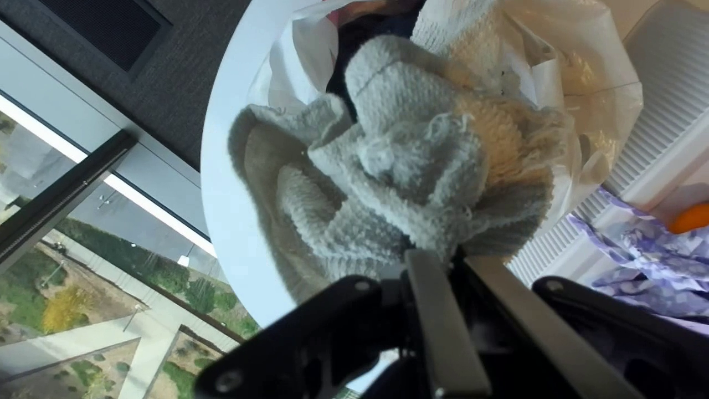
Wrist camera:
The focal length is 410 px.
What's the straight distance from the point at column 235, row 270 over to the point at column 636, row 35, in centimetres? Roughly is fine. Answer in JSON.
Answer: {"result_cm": 63}
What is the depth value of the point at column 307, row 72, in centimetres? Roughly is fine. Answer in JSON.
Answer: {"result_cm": 37}
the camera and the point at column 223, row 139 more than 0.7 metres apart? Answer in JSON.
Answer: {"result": false}
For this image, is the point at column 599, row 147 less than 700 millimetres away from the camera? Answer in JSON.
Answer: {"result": true}
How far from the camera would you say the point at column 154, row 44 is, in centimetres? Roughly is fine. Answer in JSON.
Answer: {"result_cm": 122}
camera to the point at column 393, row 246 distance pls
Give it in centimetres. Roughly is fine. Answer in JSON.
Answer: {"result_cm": 14}
